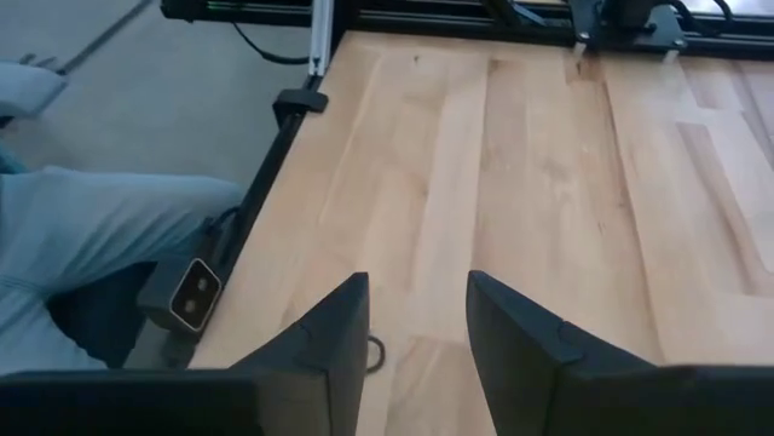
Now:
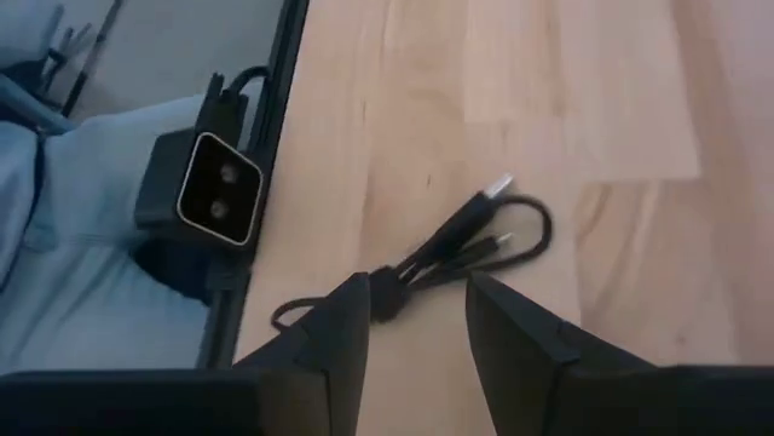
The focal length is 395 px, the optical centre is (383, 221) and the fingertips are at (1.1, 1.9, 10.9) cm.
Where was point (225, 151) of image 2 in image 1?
[204, 270]
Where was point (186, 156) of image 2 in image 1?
[182, 271]
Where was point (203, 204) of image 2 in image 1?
[182, 301]
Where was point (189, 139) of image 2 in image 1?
[187, 261]
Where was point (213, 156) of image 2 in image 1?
[197, 272]
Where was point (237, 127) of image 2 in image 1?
[211, 249]
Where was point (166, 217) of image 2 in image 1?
[161, 306]
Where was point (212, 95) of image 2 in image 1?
[203, 229]
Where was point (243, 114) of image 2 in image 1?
[217, 241]
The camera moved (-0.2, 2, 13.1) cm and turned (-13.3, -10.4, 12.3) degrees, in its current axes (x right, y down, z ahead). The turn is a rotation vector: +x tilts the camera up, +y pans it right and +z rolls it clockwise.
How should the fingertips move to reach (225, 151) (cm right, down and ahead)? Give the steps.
In image 1: (204, 270)
Lens distortion: small
With the camera's turn undone = (204, 270) rotated by (13.3, 10.4, -12.3) degrees = (290, 205)
Shift in x = 290 - 225 = 65 px
Pixels from centre = 290 - 383 = -93 px
Depth = (focal length * move right - pixels from centre * move ahead) / shift = (395 * (-0.2) - (-93) * 13.1) / 65 = (-79 - (-1218.3)) / 65 = 1139.3 / 65 = 17.5 cm
Right of the camera = (x - centre x) * depth / focal length = (225 - 383) * 17.5 / 395 = -7.0 cm
Down from the camera = (y - centre y) * depth / focal length = (151 - 221) * 17.5 / 395 = -3.1 cm
Offset = (right, down, depth) - fingertips = (-7.0, -3.1, 17.5) - (1.1, 1.9, 10.9) = (-8.1, -5.0, 6.6) cm
Would closing now pinch that exact spot? no
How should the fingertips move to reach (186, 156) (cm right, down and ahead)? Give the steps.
In image 1: (182, 271)
Lens distortion: small
With the camera's turn undone = (182, 271) rotated by (13.3, 10.4, -12.3) degrees = (271, 210)
Shift in x = 271 - 186 = 85 px
Pixels from centre = 271 - 383 = -112 px
Depth = (focal length * move right - pixels from centre * move ahead) / shift = (395 * (-0.2) - (-112) * 13.1) / 85 = (-79 - (-1467.2)) / 85 = 1388.2 / 85 = 16.3 cm
Right of the camera = (x - centre x) * depth / focal length = (186 - 383) * 16.3 / 395 = -8.1 cm
Down from the camera = (y - centre y) * depth / focal length = (156 - 221) * 16.3 / 395 = -2.7 cm
Offset = (right, down, depth) - fingertips = (-8.1, -2.7, 16.3) - (1.1, 1.9, 10.9) = (-9.2, -4.6, 5.4) cm
Would closing now pinch that exact spot? no
